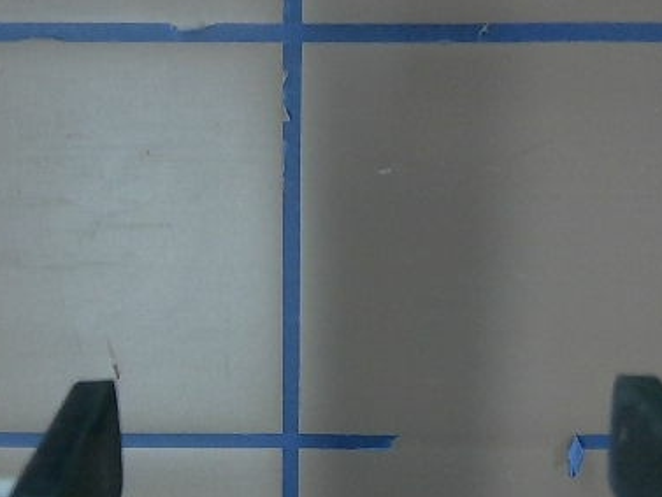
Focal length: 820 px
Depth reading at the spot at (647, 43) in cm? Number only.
42.2
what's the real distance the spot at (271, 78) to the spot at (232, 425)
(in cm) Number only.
20.3
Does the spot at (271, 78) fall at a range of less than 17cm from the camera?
no
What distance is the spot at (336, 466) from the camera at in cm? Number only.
49.3
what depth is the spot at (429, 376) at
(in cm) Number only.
47.7
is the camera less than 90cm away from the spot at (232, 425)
yes
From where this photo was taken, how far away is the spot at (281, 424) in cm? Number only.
48.4
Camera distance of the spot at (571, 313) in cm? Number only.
46.7
